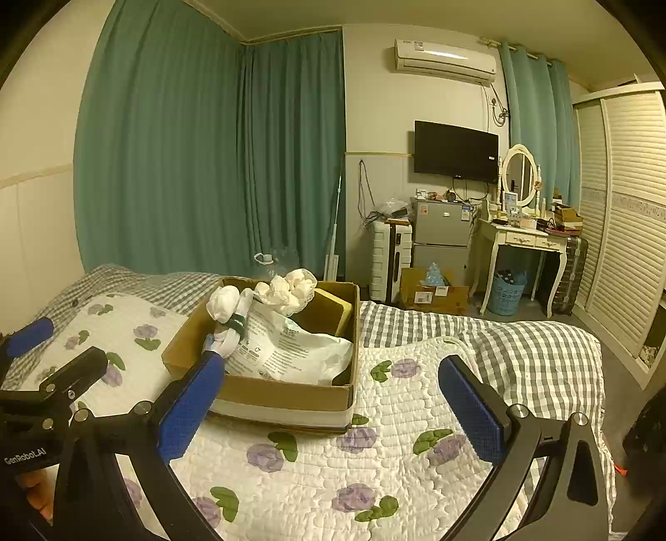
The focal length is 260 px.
Locate the grey checked sheet and estimate the distance from the camera (meters). Not visible? Then just say unknown.
(499, 337), 0.3m
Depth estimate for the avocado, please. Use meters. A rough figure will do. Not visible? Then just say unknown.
unknown
i need the depth for the white printed plastic bag
Use meters. A rough figure will do. Not visible? Then just say unknown.
0.3m.
How far back from the spot at pixel (200, 88) is the blue basket at (507, 291) along the optical axis? Use meters. A rough figure will do. Not visible? Then just say unknown.
0.4m.
